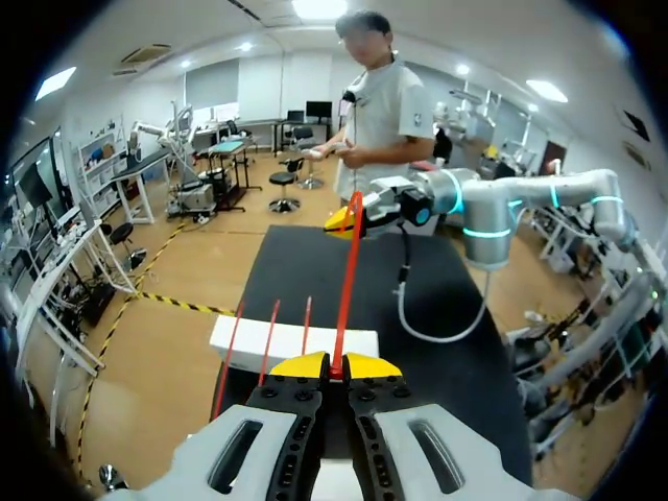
<question>Estimate how far from the lens the block at [293, 346] is. A rough figure will do.</question>
<answer>1 ft</answer>
<question>Estimate how far from the lens the spot at [200, 346] is.
(A) 2 ft
(B) 4 ft</question>
<answer>B</answer>
<question>Estimate how far from the lens the spot at [448, 100] is.
(A) 34 ft
(B) 58 ft
(C) 12 ft
(D) 20 ft</question>
<answer>C</answer>
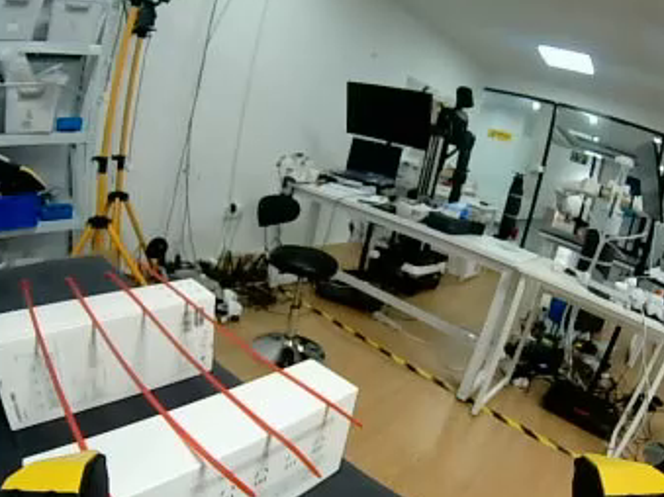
<question>Estimate how far from the lens the spot at [322, 47] is.
(A) 6 ft
(B) 10 ft</question>
<answer>B</answer>
<question>Estimate how far from the lens the spot at [498, 431] is.
(A) 50 ft
(B) 24 ft
(C) 5 ft
(D) 11 ft</question>
<answer>C</answer>
<question>Estimate how far from the lens the spot at [457, 49] is.
(A) 16 ft
(B) 9 ft</question>
<answer>A</answer>
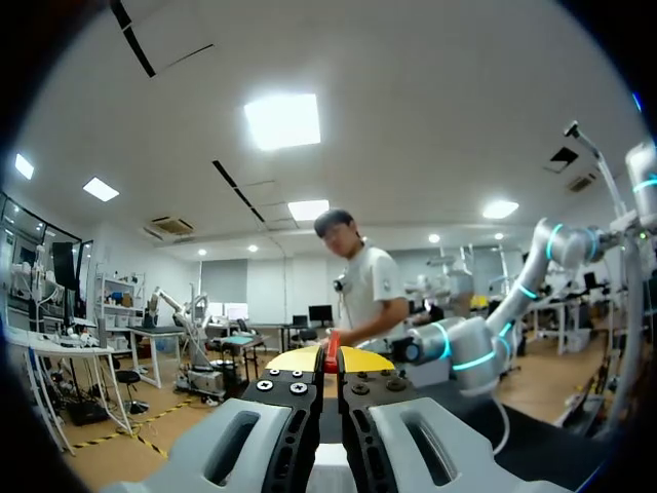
<question>Estimate how far from the lens the spot at [469, 242] is.
(A) 16 ft
(B) 9 ft</question>
<answer>A</answer>
<question>Estimate how far from the lens the spot at [449, 264] is.
(A) 4 ft
(B) 8 ft</question>
<answer>B</answer>
<question>Estimate how far from the lens the spot at [237, 220] is.
(A) 11 ft
(B) 5 ft
(C) 3 ft
(D) 23 ft</question>
<answer>A</answer>
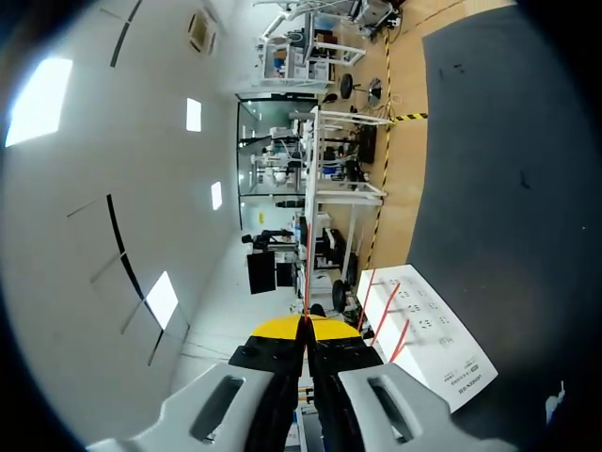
<question>Estimate how far from the lens the spot at [361, 141] is.
(A) 7 ft
(B) 4 ft</question>
<answer>A</answer>
<question>Estimate how far from the lens the spot at [176, 348] is.
(A) 7 ft
(B) 15 ft
(C) 10 ft</question>
<answer>A</answer>
<question>Estimate how far from the lens the spot at [222, 150] is.
(A) 5 ft
(B) 14 ft
(C) 9 ft</question>
<answer>B</answer>
